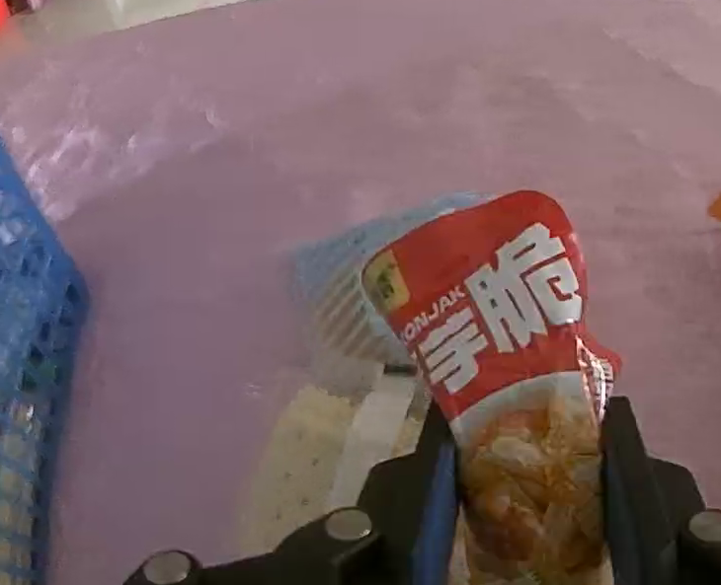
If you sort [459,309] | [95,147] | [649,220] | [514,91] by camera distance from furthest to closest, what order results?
[95,147] > [514,91] > [649,220] > [459,309]

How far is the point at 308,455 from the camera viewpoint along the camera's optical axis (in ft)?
0.522

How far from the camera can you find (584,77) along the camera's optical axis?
249 mm

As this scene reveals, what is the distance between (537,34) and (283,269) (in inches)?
6.73

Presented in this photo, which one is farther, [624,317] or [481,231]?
[624,317]

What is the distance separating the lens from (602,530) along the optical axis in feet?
0.312

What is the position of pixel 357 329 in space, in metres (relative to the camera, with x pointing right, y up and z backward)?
(-0.001, -0.011, -0.184)

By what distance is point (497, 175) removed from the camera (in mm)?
228

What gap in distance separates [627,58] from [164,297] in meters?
0.232

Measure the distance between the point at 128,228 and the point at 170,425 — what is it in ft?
0.323

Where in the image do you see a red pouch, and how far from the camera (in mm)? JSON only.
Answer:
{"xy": [509, 371], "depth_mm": 106}

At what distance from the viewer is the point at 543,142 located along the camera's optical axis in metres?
0.232

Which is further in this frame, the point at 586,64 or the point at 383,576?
the point at 586,64

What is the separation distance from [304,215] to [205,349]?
2.57 inches

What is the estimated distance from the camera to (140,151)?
11.19 inches

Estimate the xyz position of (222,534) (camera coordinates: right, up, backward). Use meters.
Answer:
(-0.047, -0.075, -0.177)

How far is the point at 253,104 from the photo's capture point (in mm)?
283

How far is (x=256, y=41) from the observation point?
1.031ft
